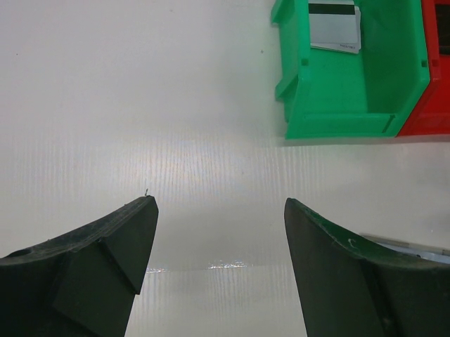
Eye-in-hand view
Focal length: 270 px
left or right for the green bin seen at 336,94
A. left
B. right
B
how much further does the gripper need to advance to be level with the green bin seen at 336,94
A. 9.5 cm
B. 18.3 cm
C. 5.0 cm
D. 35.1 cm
B
